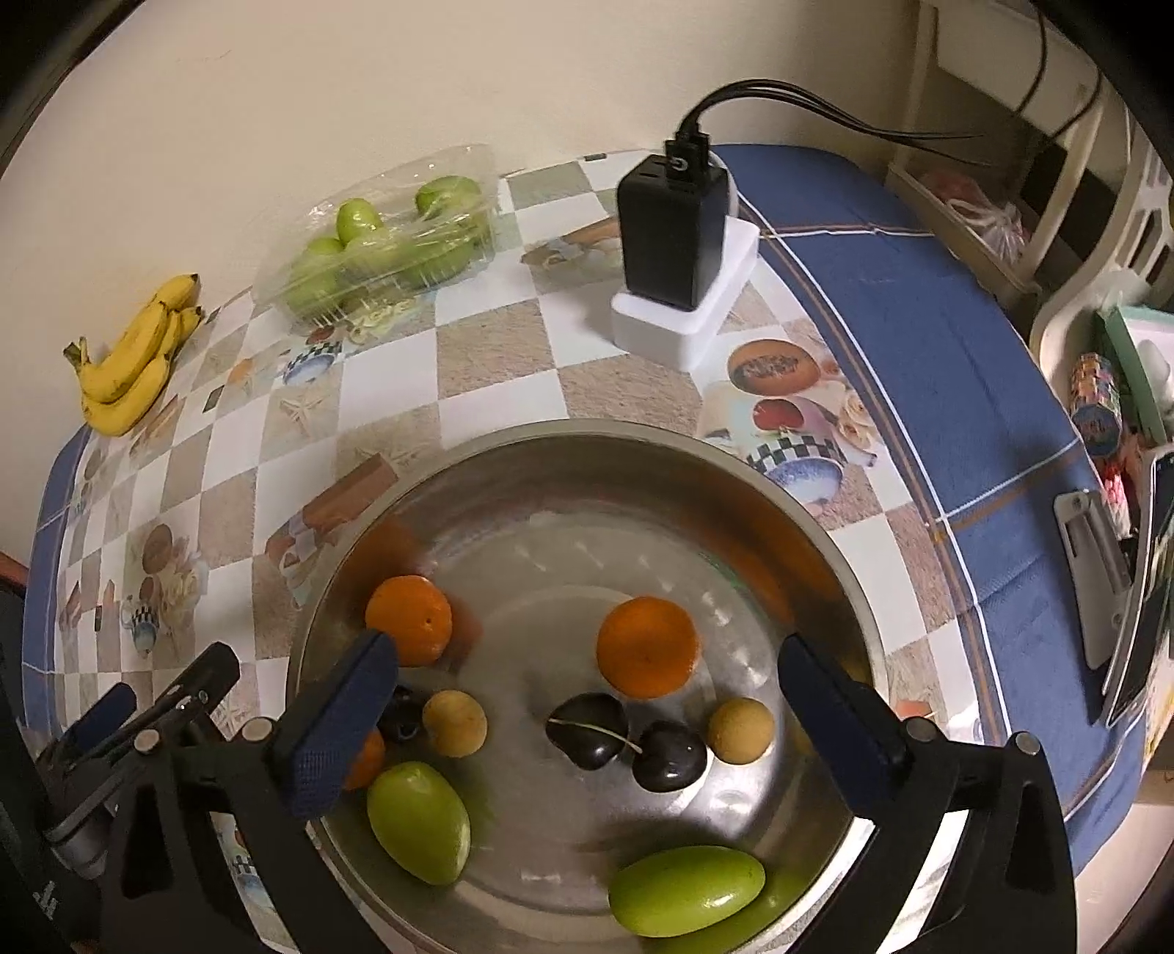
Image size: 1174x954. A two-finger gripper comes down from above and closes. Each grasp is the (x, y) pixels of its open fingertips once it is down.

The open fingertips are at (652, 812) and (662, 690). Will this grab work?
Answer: No

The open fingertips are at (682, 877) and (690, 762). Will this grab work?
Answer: No

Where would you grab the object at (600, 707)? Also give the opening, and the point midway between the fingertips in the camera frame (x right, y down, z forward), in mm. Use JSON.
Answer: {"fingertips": [[541, 713], [758, 779]], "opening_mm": 90, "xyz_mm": [25, 94, 152]}

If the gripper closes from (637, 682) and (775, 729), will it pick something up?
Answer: No

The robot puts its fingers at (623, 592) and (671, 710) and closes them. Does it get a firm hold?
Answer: Yes

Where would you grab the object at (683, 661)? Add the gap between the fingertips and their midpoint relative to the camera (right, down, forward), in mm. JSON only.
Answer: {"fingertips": [[575, 628], [718, 672]], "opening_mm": 58, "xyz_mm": [23, 56, 165]}

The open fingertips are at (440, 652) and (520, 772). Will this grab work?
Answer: Yes

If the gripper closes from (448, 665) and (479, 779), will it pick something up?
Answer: Yes

